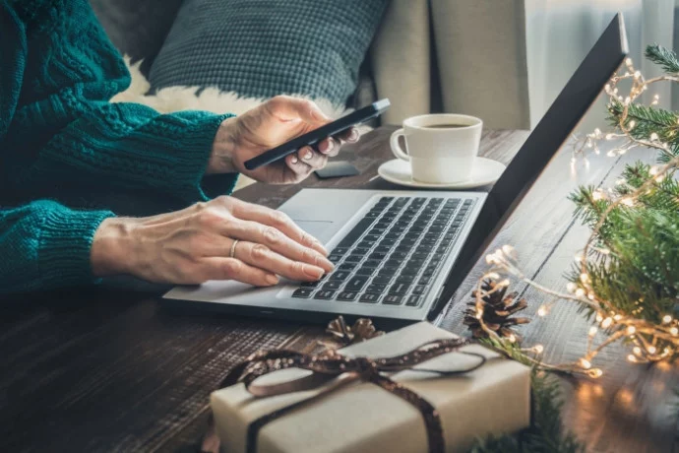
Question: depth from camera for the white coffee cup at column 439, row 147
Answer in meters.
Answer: Looks like 1.106 meters.

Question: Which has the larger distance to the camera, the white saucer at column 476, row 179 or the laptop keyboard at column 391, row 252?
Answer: Farther: the white saucer

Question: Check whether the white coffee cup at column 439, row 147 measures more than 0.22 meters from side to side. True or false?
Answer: False.

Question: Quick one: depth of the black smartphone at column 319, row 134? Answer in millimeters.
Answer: Maybe 1044 millimeters.

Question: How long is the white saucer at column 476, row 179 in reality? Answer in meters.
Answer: I'd put the white saucer at column 476, row 179 at 0.136 meters.

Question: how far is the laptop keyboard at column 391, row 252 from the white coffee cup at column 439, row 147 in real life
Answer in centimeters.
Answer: About 23.1 centimeters.

